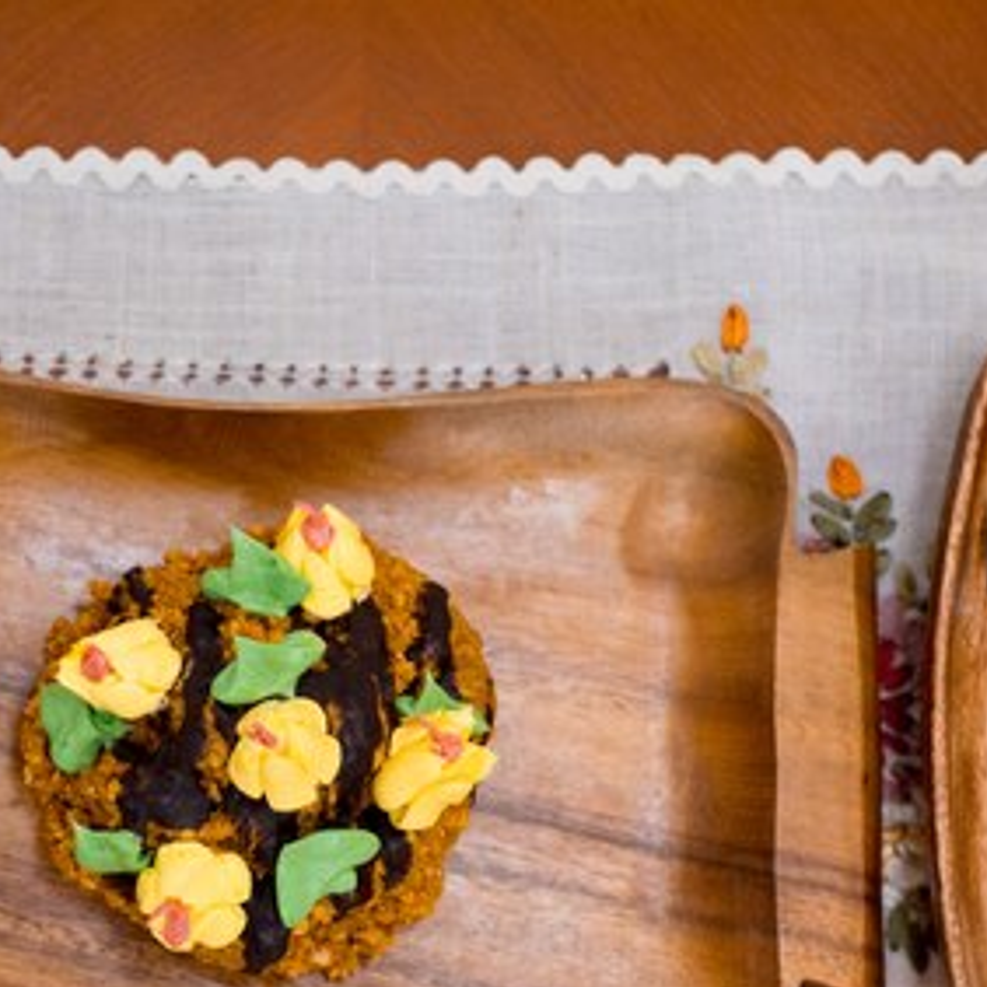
> For this image, is the cake less than 40cm away from the camera? Answer yes or no.
no
> Please tell me the depth of the wooden tray seen at (43,981) as seen from the camera.
81.4cm
> What's the distance between pixel (533,348) and the cake seen at (260,747)?
18.1cm
